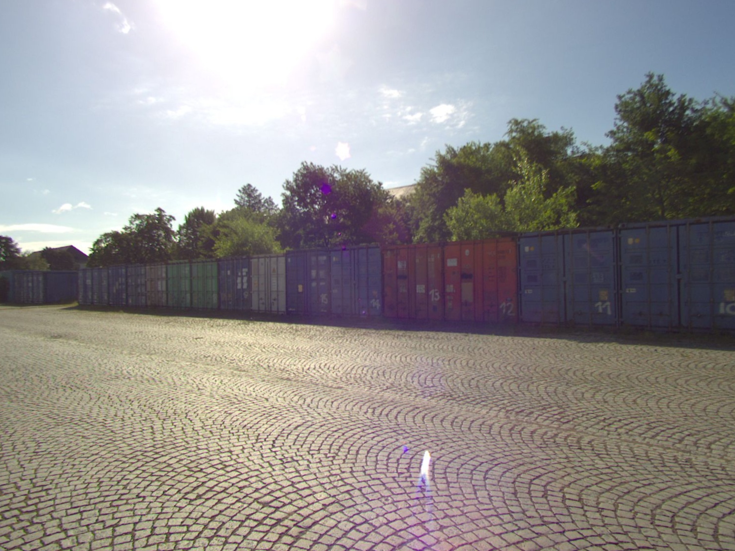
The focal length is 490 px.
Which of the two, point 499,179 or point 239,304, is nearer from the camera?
point 239,304

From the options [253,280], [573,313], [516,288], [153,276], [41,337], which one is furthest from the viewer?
[153,276]

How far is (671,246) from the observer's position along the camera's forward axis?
1182 centimetres

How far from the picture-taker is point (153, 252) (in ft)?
250

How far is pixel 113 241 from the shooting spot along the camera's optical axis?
76630 millimetres

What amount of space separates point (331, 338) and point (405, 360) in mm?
4001

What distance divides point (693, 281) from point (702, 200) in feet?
65.9

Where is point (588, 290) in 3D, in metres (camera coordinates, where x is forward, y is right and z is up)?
(13.00, 5.74, -0.38)

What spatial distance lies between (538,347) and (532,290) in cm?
365

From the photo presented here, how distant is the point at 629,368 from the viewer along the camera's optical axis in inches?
316

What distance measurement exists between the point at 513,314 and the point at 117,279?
84.0ft

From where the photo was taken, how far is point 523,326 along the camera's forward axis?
14.0 meters

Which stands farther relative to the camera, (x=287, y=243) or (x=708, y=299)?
(x=287, y=243)

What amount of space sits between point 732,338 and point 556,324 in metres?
3.78

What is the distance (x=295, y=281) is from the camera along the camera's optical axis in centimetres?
2000

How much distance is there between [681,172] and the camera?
25735 mm

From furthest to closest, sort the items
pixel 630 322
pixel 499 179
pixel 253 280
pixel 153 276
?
1. pixel 499 179
2. pixel 153 276
3. pixel 253 280
4. pixel 630 322

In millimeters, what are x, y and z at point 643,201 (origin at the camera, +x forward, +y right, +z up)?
(26263, 14411, 3769)

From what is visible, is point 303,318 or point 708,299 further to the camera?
point 303,318

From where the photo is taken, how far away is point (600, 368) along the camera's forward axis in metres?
8.15

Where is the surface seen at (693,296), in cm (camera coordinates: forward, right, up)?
(1156, 748, -48)

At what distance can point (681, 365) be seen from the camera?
816 cm

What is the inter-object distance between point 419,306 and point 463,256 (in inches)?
88.5
